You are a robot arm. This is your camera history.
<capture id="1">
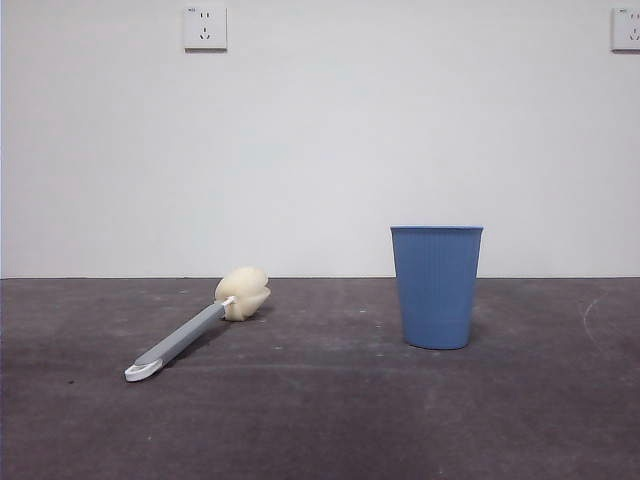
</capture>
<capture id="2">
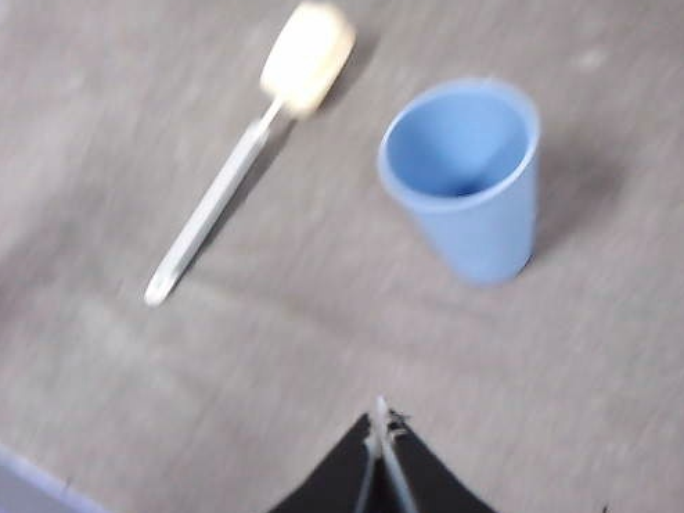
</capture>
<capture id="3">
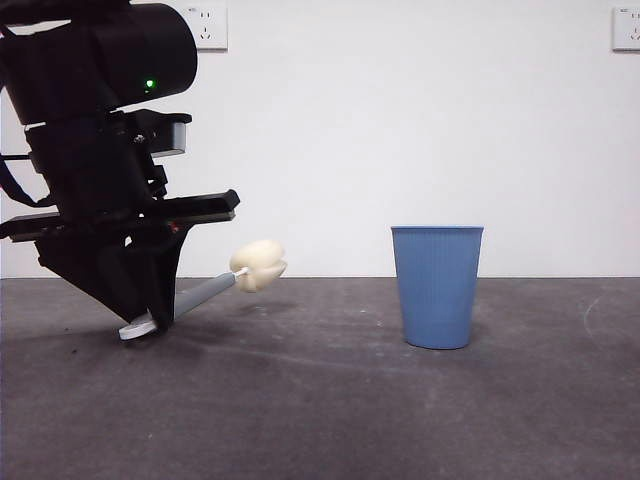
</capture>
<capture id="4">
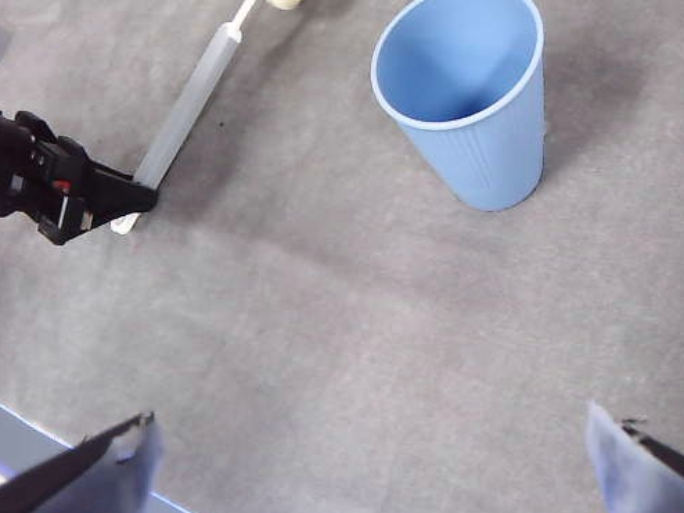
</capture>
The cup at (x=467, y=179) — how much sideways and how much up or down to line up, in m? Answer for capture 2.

Move the gripper 0.057 m right and 0.004 m up.

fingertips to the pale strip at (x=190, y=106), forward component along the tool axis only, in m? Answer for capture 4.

The pale strip at (x=190, y=106): 0.406 m.

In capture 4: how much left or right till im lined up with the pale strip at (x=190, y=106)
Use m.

Something like 0.150 m left.

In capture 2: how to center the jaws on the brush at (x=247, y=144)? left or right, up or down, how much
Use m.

About 0.108 m left and 0.012 m up.

